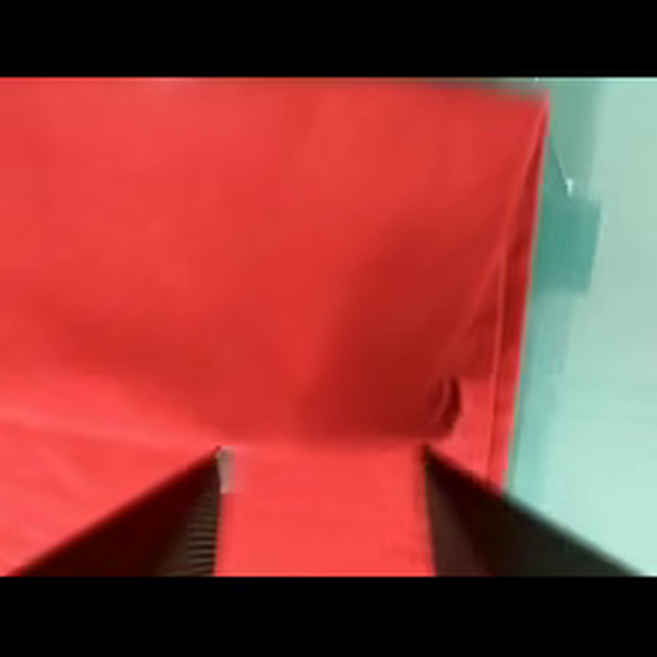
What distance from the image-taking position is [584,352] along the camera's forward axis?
0.638 ft

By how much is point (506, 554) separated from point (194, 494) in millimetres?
59

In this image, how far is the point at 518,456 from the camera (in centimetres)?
21.0

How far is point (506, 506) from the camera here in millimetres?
134

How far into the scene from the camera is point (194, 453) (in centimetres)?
22.5

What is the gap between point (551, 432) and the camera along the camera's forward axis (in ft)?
0.674

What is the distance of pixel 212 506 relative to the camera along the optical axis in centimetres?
14.2

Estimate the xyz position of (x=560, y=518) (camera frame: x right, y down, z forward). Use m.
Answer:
(0.072, 0.060, 0.215)

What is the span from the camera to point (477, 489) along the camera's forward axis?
143 mm

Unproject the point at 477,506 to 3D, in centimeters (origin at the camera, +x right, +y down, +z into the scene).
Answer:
(2.9, 3.6, 13.6)

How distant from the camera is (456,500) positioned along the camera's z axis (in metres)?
0.144

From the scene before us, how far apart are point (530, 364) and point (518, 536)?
0.085 metres

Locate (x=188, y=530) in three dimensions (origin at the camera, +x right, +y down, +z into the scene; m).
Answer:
(-0.026, 0.038, 0.125)

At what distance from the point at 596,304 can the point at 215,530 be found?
117mm

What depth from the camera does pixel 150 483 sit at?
233mm
